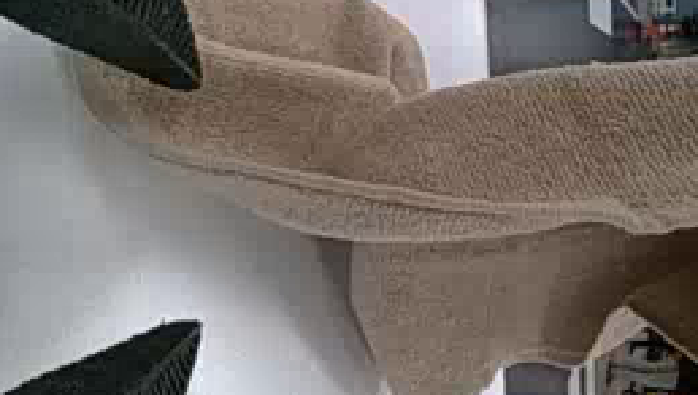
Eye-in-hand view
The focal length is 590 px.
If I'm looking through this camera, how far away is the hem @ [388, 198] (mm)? Approximately 195 mm.
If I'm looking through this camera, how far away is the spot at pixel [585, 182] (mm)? Approximately 171 mm.
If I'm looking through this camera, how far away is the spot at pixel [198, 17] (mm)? Approximately 232 mm.
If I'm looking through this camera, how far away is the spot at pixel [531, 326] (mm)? Approximately 289 mm.
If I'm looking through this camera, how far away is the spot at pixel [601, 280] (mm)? Approximately 259 mm.
